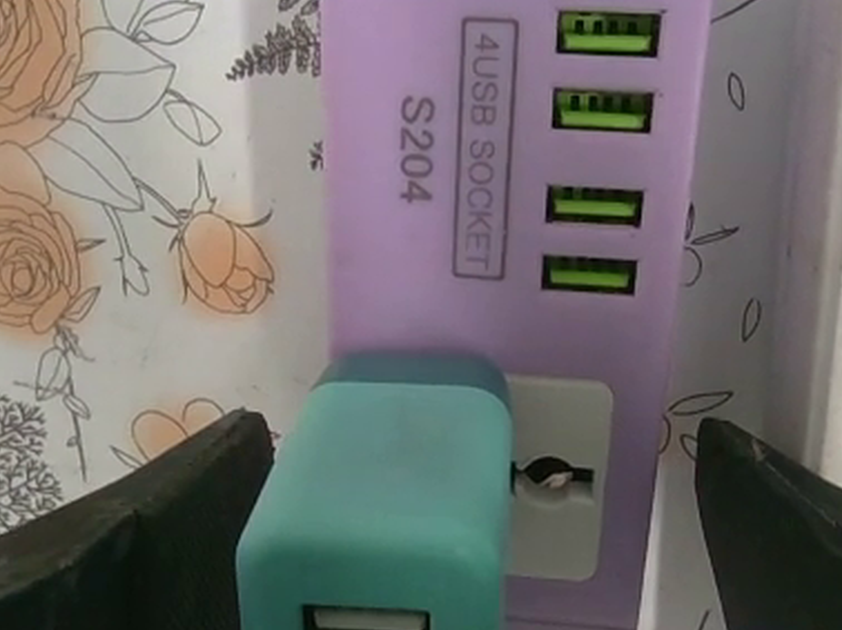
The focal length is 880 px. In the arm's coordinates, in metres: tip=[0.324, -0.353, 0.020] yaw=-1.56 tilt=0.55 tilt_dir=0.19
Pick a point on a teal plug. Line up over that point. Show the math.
Teal plug: at (379, 524)
Where the gripper would land: (479, 434)
Gap right in the picture: about -0.002 m
Gap up in the picture: about 0.021 m, ignoring height (the point only appears below the landing spot because of the viewpoint)
Picture right, in the arm's axes = (cos(yaw), sin(yaw)) = (cos(-1.56), sin(-1.56)) = (0.011, -1.000)
Picture up, in the arm's axes = (-sin(yaw), cos(yaw)) = (1.000, 0.011)
Move = gap right * picture right + gap up * picture up = -0.002 * (0.011, -1.000) + 0.021 * (1.000, 0.011) = (0.021, 0.002) m
Target = tip + move = (0.324, -0.353) + (0.021, 0.002) = (0.345, -0.351) m
Distance to move = sqrt(0.021^2 + 0.002^2) = 0.021 m
Lined up to begin with (within 0.02 m)? 0.021 >= 0.02, so no
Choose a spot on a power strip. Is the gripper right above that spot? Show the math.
Power strip: at (513, 61)
Where the gripper would land: (479, 434)
Gap right in the picture: about 0.008 m
Gap up in the picture: about 0.062 m
Picture right, in the arm's axes = (cos(yaw), sin(yaw)) = (cos(-1.56), sin(-1.56)) = (0.011, -1.000)
Picture up, in the arm's axes = (-sin(yaw), cos(yaw)) = (1.000, 0.011)
Move = gap right * picture right + gap up * picture up = 0.008 * (0.011, -1.000) + 0.062 * (1.000, 0.011) = (0.062, -0.007) m
Target = tip + move = (0.324, -0.353) + (0.062, -0.007) = (0.386, -0.360) m
Distance to move = sqrt(0.062^2 + (-0.007)^2) = 0.062 m
Lined up (within 0.02 m)? 0.062 >= 0.02, so no
